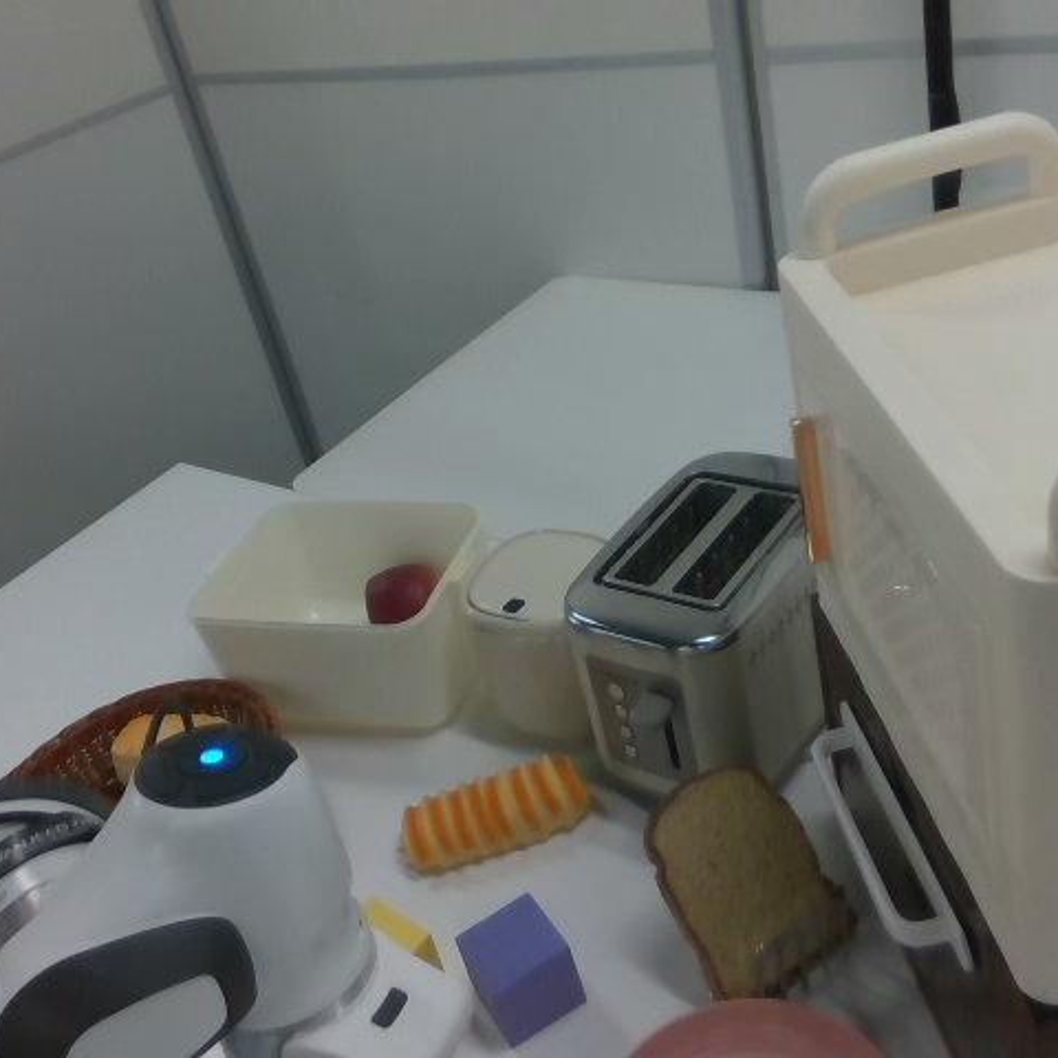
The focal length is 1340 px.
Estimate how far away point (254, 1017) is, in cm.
62.5
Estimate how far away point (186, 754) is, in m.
0.602
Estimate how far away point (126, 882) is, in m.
0.570
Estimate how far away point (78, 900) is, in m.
0.569
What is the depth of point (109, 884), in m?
0.570
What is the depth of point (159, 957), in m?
0.565
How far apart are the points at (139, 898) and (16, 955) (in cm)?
5.5
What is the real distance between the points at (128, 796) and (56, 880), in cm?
4.7
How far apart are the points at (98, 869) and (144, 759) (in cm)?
5.3
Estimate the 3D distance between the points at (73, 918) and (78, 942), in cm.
1.1
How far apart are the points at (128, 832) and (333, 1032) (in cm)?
14.4
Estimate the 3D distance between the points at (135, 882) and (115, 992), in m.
0.045
